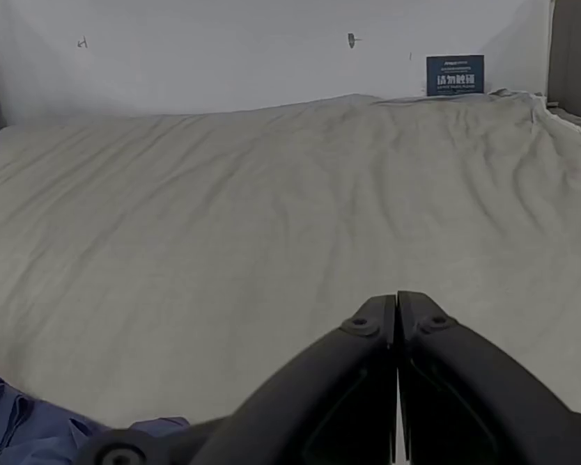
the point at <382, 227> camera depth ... 574 mm.
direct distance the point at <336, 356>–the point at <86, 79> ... 1576 mm.
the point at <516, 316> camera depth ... 392 mm.
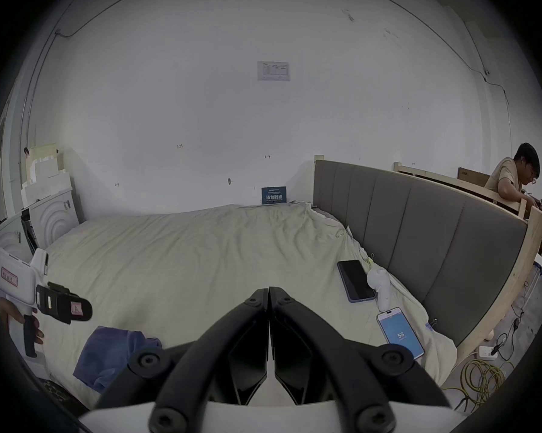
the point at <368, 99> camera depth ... 1046 mm.
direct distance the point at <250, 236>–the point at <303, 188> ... 679 mm.
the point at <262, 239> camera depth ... 713 mm.
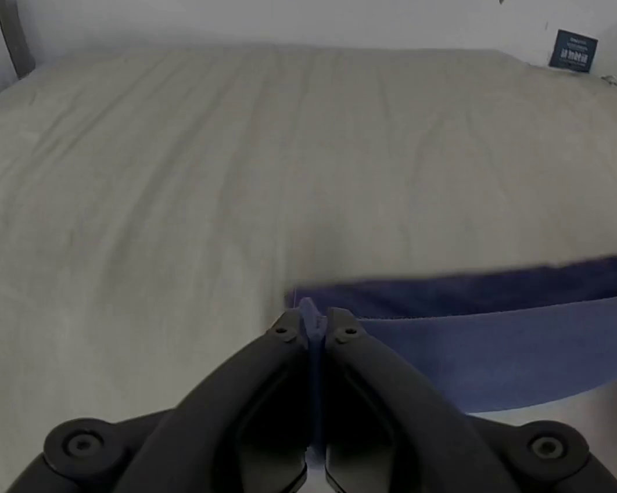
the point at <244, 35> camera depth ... 770 mm.
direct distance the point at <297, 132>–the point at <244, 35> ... 541 mm.
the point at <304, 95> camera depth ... 534 mm.
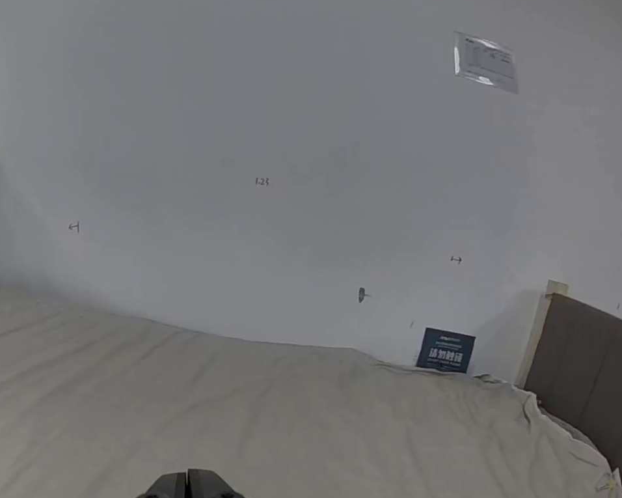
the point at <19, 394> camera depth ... 464 mm.
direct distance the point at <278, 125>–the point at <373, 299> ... 587 mm.
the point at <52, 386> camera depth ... 527 mm.
